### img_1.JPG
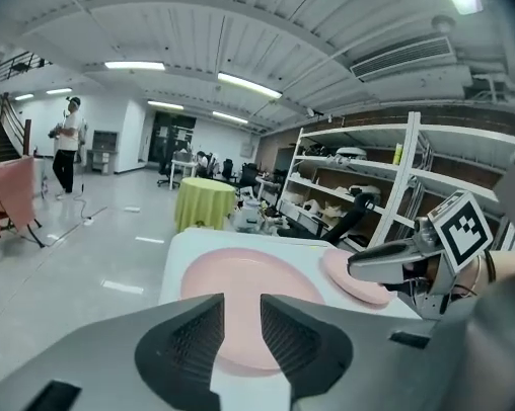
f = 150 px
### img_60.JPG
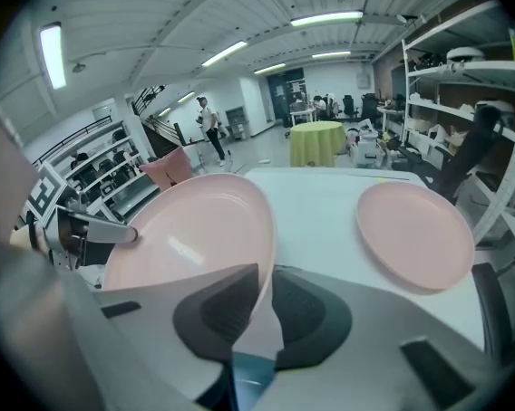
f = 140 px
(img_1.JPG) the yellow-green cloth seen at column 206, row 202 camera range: 4.7 ft
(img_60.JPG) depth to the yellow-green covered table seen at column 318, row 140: 4.0 ft
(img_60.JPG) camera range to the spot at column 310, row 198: 1.0 ft
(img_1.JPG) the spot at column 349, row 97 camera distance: 8.0 ft
